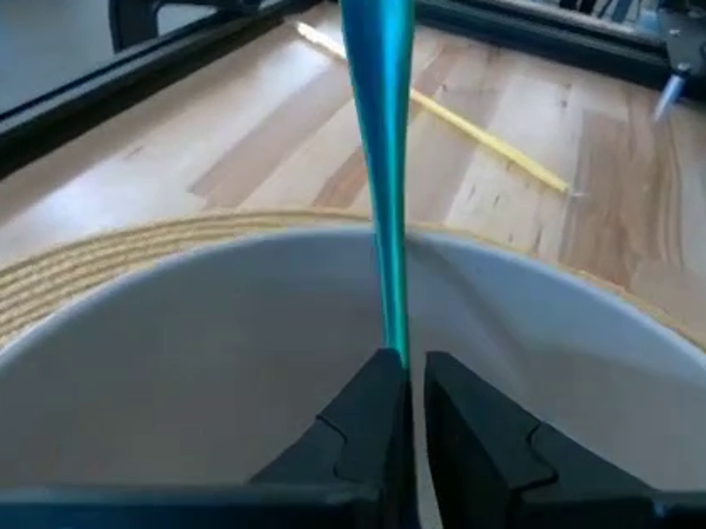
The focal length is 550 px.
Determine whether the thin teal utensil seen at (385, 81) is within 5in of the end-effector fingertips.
Yes

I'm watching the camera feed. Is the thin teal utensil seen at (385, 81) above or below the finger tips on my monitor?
Above

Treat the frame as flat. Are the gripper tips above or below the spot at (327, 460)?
Above

